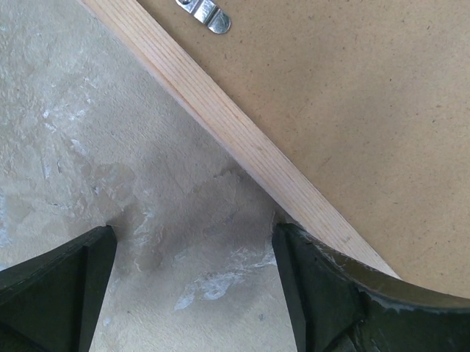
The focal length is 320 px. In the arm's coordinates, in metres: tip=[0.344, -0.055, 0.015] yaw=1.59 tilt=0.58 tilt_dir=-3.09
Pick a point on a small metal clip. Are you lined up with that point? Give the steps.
Small metal clip: pixel (219, 23)
Going straight down, the gripper lands at: (196, 230)
Gap right in the image ≈ 0.011 m
Gap up in the image ≈ 0.090 m
Image right, in the arm's axes = (cos(yaw), sin(yaw)) = (cos(1.59), sin(1.59)) = (-0.019, 1.000)
Image up, in the arm's axes = (-sin(yaw), cos(yaw)) = (-1.000, -0.019)
Move = gap right × image right + gap up × image up = 0.011 × (-0.019, 1.000) + 0.090 × (-1.000, -0.019) = (-0.090, 0.009) m
New position = tip + move = (0.344, -0.055) + (-0.090, 0.009) = (0.254, -0.046) m
Distance to move = √((-0.090)² + 0.009²) = 0.090 m
Lined up (within 0.02 m)? 0.090 ≥ 0.02, so no
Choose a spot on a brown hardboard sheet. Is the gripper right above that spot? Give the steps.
Brown hardboard sheet: pixel (373, 82)
Going straight down, the gripper lands at: (196, 230)
Gap right in the image ≈ 0.075 m
Gap up in the image ≈ 0.068 m
Image right, in the arm's axes = (cos(yaw), sin(yaw)) = (cos(1.59), sin(1.59)) = (-0.019, 1.000)
Image up, in the arm's axes = (-sin(yaw), cos(yaw)) = (-1.000, -0.019)
Move = gap right × image right + gap up × image up = 0.075 × (-0.019, 1.000) + 0.068 × (-1.000, -0.019) = (-0.069, 0.074) m
New position = tip + move = (0.344, -0.055) + (-0.069, 0.074) = (0.275, 0.019) m
Distance to move = √((-0.069)² + 0.074²) = 0.101 m
Lined up (within 0.02 m)? 0.101 ≥ 0.02, so no
